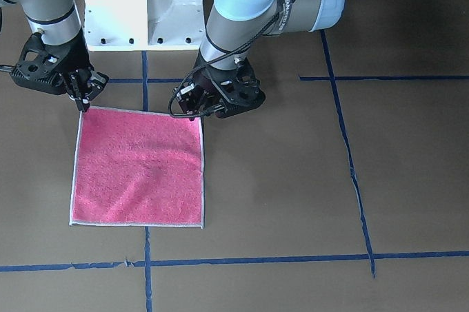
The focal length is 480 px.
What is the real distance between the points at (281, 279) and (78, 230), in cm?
37.1
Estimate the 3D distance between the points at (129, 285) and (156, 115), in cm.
34.8
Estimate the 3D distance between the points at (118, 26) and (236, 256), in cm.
56.8
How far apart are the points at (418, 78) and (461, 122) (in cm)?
13.0
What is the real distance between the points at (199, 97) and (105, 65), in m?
0.273
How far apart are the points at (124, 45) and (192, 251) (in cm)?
48.0
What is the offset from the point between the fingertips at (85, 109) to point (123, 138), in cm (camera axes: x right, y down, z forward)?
7.1, 5.2, 2.2
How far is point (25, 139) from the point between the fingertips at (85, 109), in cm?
13.4
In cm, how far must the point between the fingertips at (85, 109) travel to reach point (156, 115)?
14.2
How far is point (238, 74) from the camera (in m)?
0.757
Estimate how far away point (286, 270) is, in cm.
84.6
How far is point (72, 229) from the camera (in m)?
0.853
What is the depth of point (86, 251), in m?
0.841
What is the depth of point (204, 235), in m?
0.860
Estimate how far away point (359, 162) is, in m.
0.938
